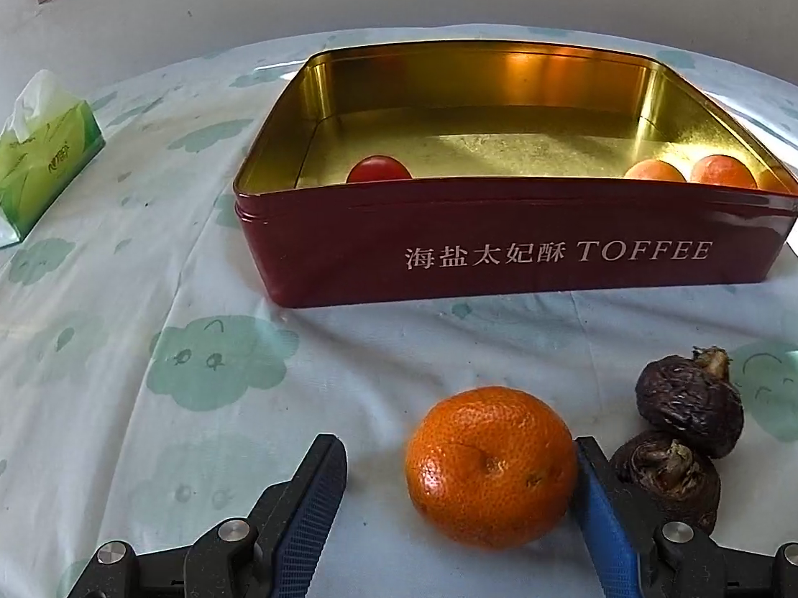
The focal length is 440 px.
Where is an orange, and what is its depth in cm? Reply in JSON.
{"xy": [489, 462], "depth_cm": 9.4}
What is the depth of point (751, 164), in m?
0.178
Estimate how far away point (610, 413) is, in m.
0.135
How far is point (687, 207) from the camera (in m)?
0.141
